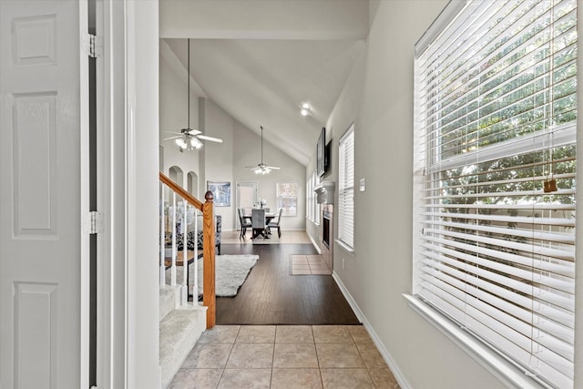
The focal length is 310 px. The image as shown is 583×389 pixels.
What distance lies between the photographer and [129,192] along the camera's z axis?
1.50 metres

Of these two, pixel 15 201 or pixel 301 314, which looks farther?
pixel 301 314

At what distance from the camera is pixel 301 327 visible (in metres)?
2.74

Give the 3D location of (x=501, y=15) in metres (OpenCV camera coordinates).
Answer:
(0.74, -0.63, 1.11)

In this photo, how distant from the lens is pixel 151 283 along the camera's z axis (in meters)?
1.69

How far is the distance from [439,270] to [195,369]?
167cm

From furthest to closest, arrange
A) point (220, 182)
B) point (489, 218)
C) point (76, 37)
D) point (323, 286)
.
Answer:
point (220, 182) > point (323, 286) > point (76, 37) > point (489, 218)

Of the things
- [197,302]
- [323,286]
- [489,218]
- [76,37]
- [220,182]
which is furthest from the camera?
[220,182]

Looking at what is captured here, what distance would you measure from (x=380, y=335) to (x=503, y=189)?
1.61 metres

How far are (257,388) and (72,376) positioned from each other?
97cm

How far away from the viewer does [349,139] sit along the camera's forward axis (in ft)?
12.3

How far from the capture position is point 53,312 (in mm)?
1401

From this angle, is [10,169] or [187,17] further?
[187,17]

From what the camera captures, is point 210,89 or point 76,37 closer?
point 76,37

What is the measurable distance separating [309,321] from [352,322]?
39 cm

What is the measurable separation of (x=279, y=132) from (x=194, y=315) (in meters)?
6.71

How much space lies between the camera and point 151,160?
1.70m

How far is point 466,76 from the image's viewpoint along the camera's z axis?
130cm

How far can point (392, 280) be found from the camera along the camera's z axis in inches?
82.4

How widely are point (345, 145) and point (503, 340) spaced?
3.04 m

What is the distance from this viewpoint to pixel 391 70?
2.13 m

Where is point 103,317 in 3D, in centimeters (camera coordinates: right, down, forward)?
(-87, 57, 145)

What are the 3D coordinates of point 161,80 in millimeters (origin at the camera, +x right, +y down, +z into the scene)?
(-3192, -2800, 7711)
